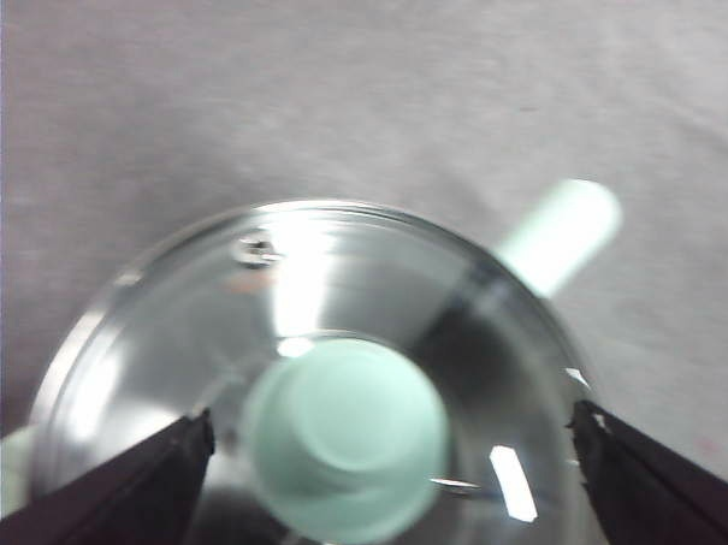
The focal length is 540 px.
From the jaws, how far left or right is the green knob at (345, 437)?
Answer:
Left 1.1cm.
